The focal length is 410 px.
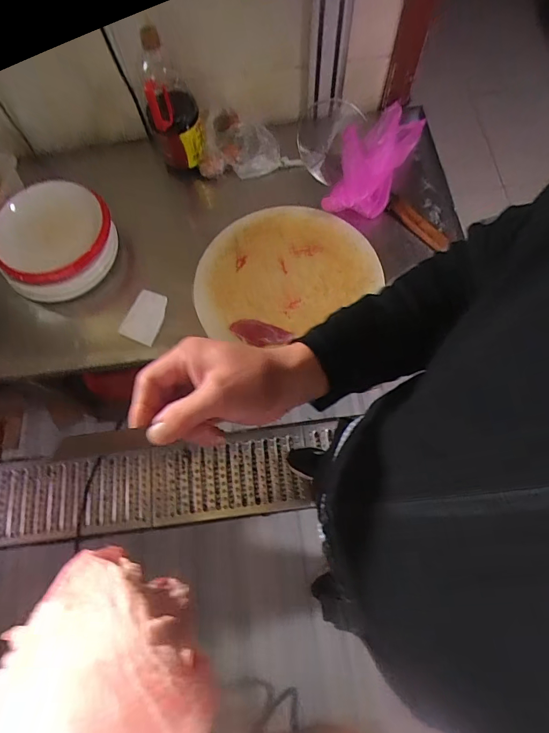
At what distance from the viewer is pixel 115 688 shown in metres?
0.23

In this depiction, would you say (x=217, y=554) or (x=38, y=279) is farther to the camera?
(x=217, y=554)

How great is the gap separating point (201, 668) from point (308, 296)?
68.2cm

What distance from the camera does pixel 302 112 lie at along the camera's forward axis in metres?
1.25

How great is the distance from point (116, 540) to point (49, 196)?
1.10m

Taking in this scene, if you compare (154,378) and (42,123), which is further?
(42,123)

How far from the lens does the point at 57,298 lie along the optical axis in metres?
0.87

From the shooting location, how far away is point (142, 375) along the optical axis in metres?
0.33

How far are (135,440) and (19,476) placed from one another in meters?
1.48

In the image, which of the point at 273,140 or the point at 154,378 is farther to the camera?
the point at 273,140

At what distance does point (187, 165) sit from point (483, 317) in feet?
2.63

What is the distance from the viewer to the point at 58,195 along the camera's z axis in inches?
33.44

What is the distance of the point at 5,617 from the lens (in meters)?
1.36

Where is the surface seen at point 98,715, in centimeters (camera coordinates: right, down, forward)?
(-9.4, 18.7, 22.1)

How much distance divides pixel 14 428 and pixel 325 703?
54.57 inches

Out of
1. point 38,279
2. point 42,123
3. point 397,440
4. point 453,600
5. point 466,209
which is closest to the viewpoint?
point 453,600

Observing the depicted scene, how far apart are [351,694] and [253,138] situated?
1.51 metres

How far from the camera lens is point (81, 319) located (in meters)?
0.91

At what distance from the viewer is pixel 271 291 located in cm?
83.8

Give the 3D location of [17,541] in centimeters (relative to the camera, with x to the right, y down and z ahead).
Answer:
(-87.4, 59.3, 140.2)

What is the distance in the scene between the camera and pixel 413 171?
993 mm

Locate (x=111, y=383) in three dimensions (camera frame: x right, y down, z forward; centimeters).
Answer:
(-47.8, 5.1, 121.1)

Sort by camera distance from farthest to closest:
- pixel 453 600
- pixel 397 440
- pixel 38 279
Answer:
pixel 38 279 → pixel 397 440 → pixel 453 600
